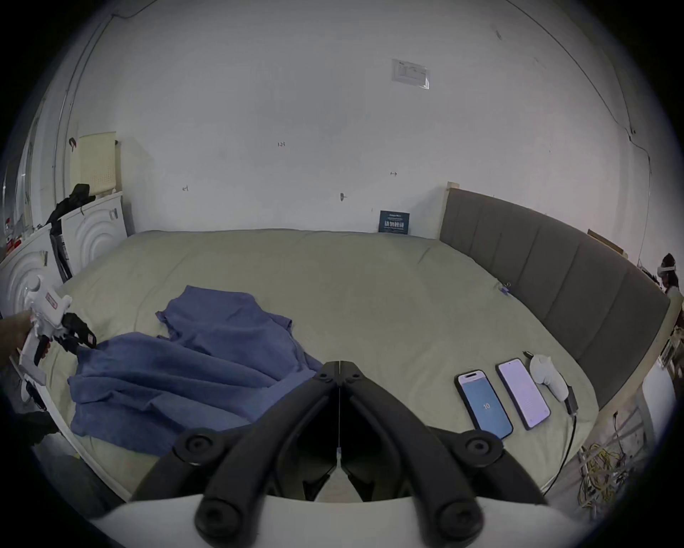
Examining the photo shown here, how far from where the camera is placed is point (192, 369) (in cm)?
24.1

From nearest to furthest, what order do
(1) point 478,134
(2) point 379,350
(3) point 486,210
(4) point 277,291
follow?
(2) point 379,350 < (4) point 277,291 < (3) point 486,210 < (1) point 478,134

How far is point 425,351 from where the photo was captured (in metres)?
0.36

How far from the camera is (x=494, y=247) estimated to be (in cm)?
61.4

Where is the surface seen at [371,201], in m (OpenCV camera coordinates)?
(0.163, -0.403, 1.065)

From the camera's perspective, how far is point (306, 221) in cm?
109.2

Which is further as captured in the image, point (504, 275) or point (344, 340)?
point (504, 275)

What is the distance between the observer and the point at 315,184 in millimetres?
1006

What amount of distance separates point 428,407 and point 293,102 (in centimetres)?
128.1

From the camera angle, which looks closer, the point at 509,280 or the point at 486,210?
the point at 509,280

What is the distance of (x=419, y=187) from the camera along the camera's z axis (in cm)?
103.3

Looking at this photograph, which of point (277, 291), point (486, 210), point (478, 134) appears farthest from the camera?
point (478, 134)

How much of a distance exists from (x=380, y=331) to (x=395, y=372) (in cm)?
10.2

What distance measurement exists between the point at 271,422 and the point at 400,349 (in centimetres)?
35.5

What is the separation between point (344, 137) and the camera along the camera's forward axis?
896 millimetres

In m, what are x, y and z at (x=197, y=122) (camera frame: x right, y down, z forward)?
(-0.834, -0.875, 0.750)

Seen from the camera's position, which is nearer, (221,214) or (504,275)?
(504,275)

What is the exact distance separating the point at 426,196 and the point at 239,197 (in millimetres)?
1071

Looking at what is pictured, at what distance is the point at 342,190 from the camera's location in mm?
1030

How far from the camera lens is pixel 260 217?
1.06 metres

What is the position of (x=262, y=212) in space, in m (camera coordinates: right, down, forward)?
(-0.449, -0.350, 1.047)

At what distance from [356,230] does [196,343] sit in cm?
98.0

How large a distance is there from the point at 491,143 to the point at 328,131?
102.8cm
